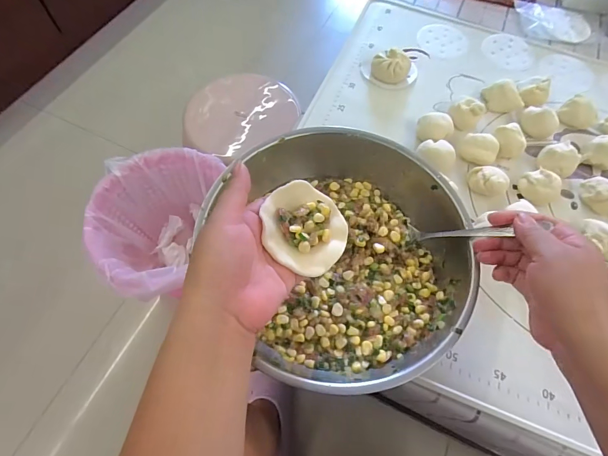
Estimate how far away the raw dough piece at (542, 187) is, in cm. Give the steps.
Edge pixels: (516, 186), (562, 186)
True span ~ 5.8 cm
Apparent span = 562 - 516 = 46 px
Focal length ~ 340 px
Depth = focal length * true span / apparent span = 340 * 5.8 / 46 = 42.9 cm
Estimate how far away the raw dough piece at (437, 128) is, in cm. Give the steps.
Edge pixels: (416, 126), (454, 127)
True span ~ 5.3 cm
Apparent span = sqrt((454 - 416)**2 + (127 - 126)**2) = 38 px
Depth = focal length * true span / apparent span = 340 * 5.3 / 38 = 47.4 cm
